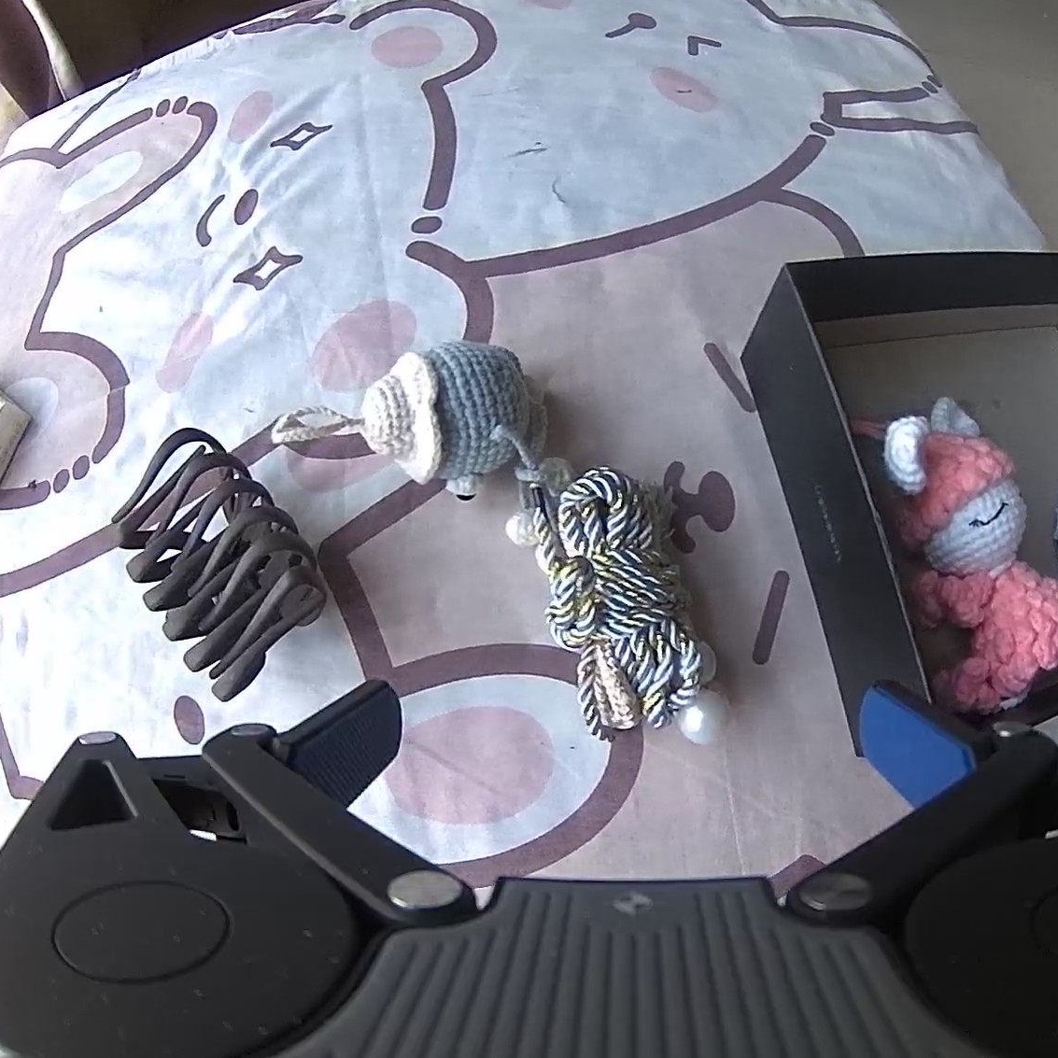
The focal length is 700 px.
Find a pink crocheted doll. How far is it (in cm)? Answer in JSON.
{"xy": [961, 512], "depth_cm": 23.5}
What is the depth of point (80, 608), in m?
0.239
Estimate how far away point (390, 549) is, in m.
0.258
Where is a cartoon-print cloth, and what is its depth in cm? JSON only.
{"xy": [583, 166], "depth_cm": 32.1}
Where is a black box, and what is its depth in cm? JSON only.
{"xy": [1054, 347], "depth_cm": 32.0}
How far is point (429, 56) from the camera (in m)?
0.344
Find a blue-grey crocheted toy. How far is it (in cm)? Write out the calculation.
Location: (458, 411)
Opposite edges: (404, 354), (424, 481)
Size in the image = √((424 − 404)² + (481 − 354)²) = 129 px
Physical size ≈ 4.5 cm
Depth = focal length × physical size / size in the image = 700 × 4.5 / 129 = 24.4 cm
